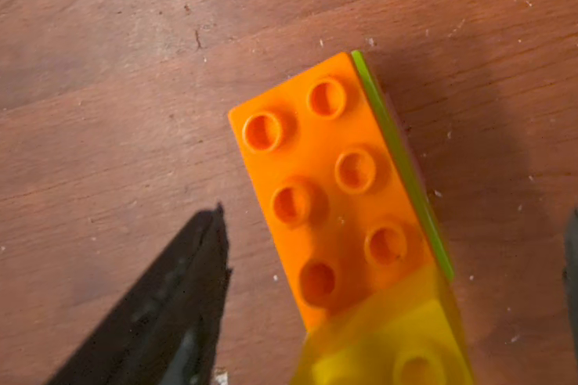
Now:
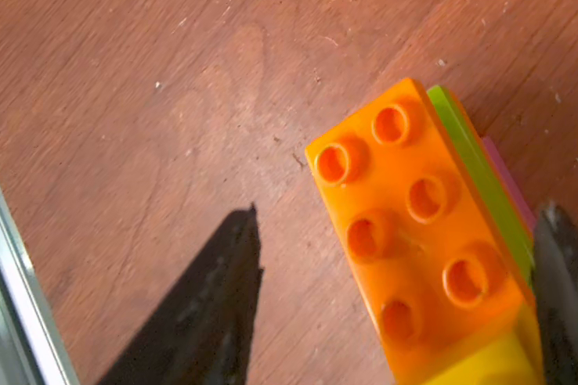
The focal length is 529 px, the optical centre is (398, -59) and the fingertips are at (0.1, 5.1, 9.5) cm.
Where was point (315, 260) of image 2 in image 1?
[170, 131]
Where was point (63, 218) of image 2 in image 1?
out of view
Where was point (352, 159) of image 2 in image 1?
[282, 130]
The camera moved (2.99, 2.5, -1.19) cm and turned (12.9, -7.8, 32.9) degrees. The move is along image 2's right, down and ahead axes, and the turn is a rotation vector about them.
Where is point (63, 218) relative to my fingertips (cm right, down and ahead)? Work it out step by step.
In image 1: out of view, so can't triangulate
Estimated depth ~ 21.9 cm
Right of the camera ~ -13.8 cm
Down from the camera ~ 10.7 cm
From the fingertips = (right, down, depth) - fingertips = (-13.8, 10.7, 21.9) - (0.1, 5.1, 9.5) = (-13.9, 5.6, 12.4) cm
Between the fingers? no
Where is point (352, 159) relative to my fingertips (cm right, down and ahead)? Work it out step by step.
In image 1: (282, 130)
Lens distortion: small
Corrected for the turn = (282, 130) rotated by (-12.9, 7.8, -32.9) degrees = (513, 288)
Parallax in x = 513 - 352 = 161 px
Pixels from centre = 513 - 398 = 115 px
Depth = (focal length * move right - pixels from centre * move ahead) / parallax = (529 * 2.99 - 115 * (-1.19)) / 161 = (1581.71 - (-136.85)) / 161 = 1718.56 / 161 = 10.7 cm
Right of the camera ~ -0.9 cm
Down from the camera ~ 4.1 cm
From the fingertips = (right, down, depth) - fingertips = (-0.9, 4.1, 10.7) - (0.1, 5.1, 9.5) = (-1.0, -1.0, 1.2) cm
Between the fingers? maybe
